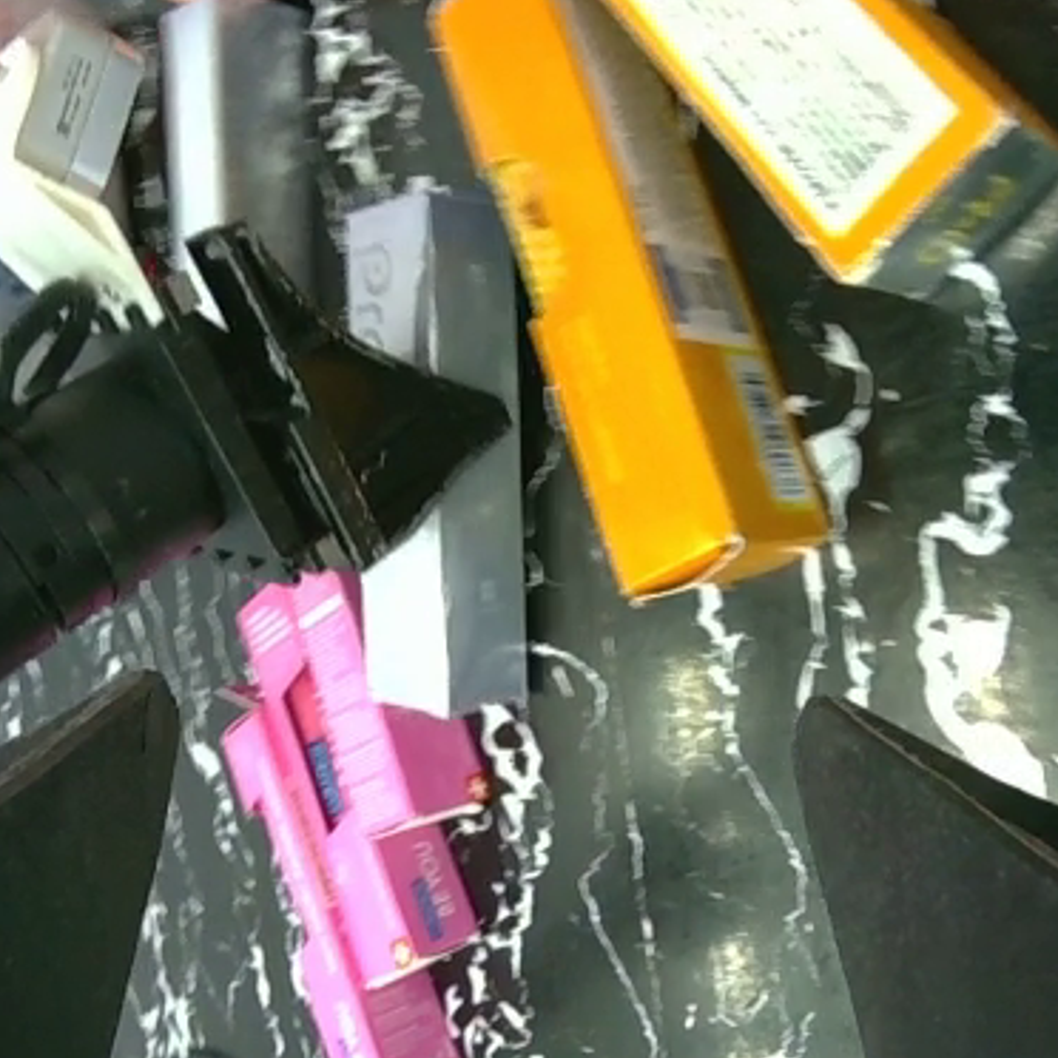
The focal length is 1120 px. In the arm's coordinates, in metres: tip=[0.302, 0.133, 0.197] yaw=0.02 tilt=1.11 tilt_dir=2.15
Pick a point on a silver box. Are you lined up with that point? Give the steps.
Silver box: at (470, 547)
Going straight down, the gripper lands at: (1017, 641)
Error right in the picture ~ -0.161 m
Error up in the picture ~ 0.026 m
Picture right, in the arm's axes = (cos(yaw), sin(yaw)) = (cos(0.02), sin(0.02)) = (1.000, 0.020)
Picture up, in the arm's axes = (-sin(yaw), cos(yaw)) = (-0.020, 1.000)
Move = error right * picture right + error up * picture up = -0.161 * (1.000, 0.020) + 0.026 * (-0.020, 1.000) = (-0.162, 0.023) m
Goal = tip + move = (0.302, 0.133) + (-0.162, 0.023) = (0.140, 0.156) m
Length of the move = sqrt((-0.162)**2 + 0.023**2) = 0.164 m
Lined up (within 0.02 m)? 0.164 >= 0.02, so no
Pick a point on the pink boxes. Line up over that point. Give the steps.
Pink boxes: at (365, 820)
Going straight down, the gripper lands at: (1017, 641)
Error right in the picture ~ -0.217 m
Error up in the picture ~ -0.072 m
Picture right, in the arm's axes = (cos(yaw), sin(yaw)) = (cos(0.02), sin(0.02)) = (1.000, 0.020)
Picture up, in the arm's axes = (-sin(yaw), cos(yaw)) = (-0.020, 1.000)
Move = error right * picture right + error up * picture up = -0.217 * (1.000, 0.020) + (-0.072) * (-0.020, 1.000) = (-0.216, -0.076) m
Goal = tip + move = (0.302, 0.133) + (-0.216, -0.076) = (0.086, 0.057) m
Length of the move = sqrt((-0.216)**2 + (-0.076)**2) = 0.229 m
Lined up to begin with (within 0.02 m)? 0.229 >= 0.02, so no
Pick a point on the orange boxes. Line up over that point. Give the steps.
Orange boxes: at (632, 305)
Going straight down, the gripper lands at: (1017, 641)
Error right in the picture ~ -0.076 m
Error up in the picture ~ 0.088 m
Picture right, in the arm's axes = (cos(yaw), sin(yaw)) = (cos(0.02), sin(0.02)) = (1.000, 0.020)
Picture up, in the arm's axes = (-sin(yaw), cos(yaw)) = (-0.020, 1.000)
Move = error right * picture right + error up * picture up = -0.076 * (1.000, 0.020) + 0.088 * (-0.020, 1.000) = (-0.078, 0.086) m
Goal = tip + move = (0.302, 0.133) + (-0.078, 0.086) = (0.224, 0.219) m
Length of the move = sqrt((-0.078)**2 + 0.086**2) = 0.116 m
Lined up to begin with (within 0.02 m)? 0.116 >= 0.02, so no
